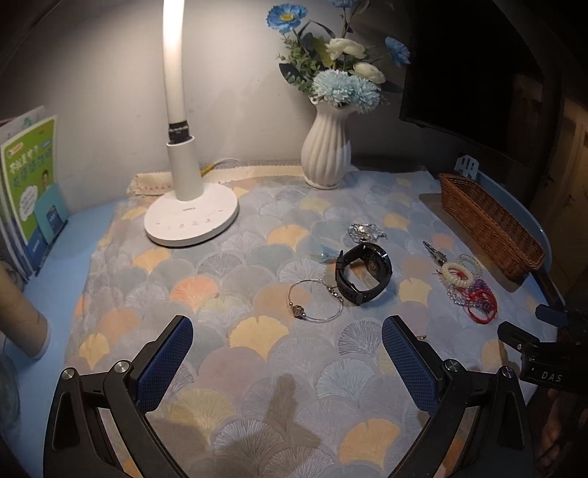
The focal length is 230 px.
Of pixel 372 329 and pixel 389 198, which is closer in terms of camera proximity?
pixel 372 329

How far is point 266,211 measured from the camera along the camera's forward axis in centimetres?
35.7

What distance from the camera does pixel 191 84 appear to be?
30.5 cm

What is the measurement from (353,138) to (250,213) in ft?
1.032

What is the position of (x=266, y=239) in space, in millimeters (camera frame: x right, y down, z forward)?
(-30, -16, 308)

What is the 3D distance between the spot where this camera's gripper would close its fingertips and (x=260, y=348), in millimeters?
92

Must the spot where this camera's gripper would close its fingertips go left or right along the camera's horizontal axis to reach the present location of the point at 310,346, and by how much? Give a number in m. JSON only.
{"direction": "right", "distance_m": 0.021}

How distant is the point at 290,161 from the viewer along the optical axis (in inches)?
17.99

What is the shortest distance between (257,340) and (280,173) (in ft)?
1.102

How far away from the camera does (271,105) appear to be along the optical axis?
0.375 metres

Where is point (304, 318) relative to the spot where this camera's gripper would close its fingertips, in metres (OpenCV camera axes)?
(0.016, 0.033, 0.095)

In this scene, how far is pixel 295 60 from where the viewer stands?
0.276 metres

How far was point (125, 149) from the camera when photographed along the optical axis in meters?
0.335

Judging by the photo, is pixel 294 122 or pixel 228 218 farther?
pixel 294 122

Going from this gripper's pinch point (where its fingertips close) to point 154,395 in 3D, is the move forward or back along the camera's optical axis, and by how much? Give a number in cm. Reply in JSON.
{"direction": "back", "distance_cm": 6.8}

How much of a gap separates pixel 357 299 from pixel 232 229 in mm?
196

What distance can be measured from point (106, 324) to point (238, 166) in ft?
1.203

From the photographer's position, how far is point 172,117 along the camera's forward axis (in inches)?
10.09

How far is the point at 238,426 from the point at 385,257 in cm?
22.4

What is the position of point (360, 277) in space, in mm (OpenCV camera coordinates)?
(87, 31, 268)

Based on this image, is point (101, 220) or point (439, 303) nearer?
point (439, 303)

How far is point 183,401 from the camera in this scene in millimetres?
152

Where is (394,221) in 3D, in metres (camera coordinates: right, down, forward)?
(0.181, -0.051, 0.358)

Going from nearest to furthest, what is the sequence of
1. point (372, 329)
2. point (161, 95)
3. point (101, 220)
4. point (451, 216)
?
point (372, 329) → point (161, 95) → point (101, 220) → point (451, 216)

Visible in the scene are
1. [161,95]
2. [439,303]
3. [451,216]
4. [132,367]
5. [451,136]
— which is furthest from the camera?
[451,136]

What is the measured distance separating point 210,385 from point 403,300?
0.750ft

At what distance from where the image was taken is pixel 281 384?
17.5 cm
